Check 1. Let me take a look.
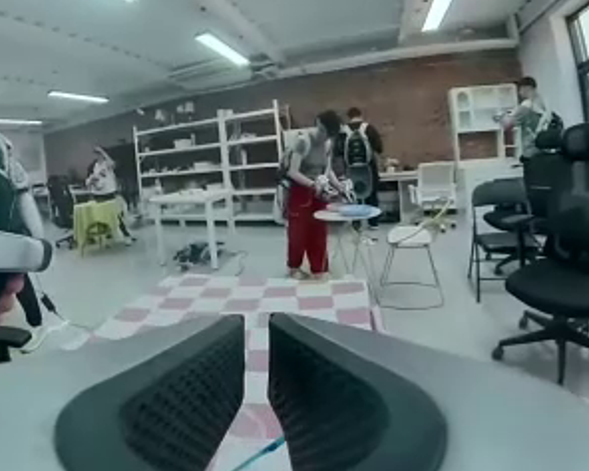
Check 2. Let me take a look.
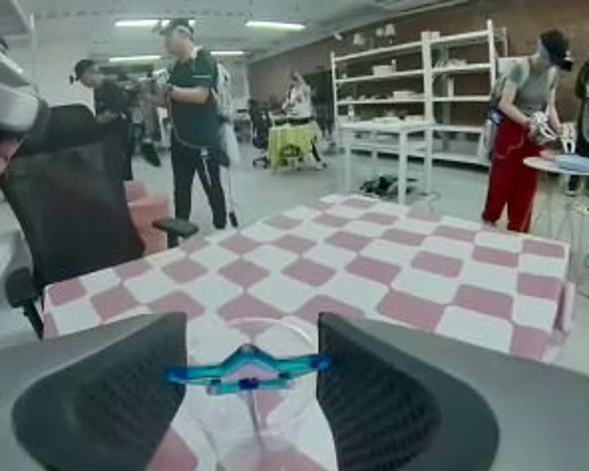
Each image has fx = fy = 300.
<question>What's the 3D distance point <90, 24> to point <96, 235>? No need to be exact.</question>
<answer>17 ft</answer>
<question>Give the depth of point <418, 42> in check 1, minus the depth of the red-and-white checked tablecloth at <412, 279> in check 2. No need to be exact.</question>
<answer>11 ft</answer>
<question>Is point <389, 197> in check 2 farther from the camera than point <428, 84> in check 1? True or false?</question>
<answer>False</answer>
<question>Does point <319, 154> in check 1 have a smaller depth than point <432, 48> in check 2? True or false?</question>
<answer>True</answer>
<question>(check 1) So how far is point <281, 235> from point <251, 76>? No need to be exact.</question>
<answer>9 ft</answer>
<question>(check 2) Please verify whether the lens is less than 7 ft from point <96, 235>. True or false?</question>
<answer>True</answer>
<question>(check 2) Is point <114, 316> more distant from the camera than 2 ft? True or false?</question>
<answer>False</answer>
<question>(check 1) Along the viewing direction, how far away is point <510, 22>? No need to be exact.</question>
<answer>11 ft</answer>
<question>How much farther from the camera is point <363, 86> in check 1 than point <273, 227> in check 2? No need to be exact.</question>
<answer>12 ft</answer>
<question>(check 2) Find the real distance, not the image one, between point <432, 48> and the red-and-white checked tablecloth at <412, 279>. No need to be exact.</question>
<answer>16 ft</answer>
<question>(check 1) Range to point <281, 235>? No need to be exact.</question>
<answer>14 ft</answer>
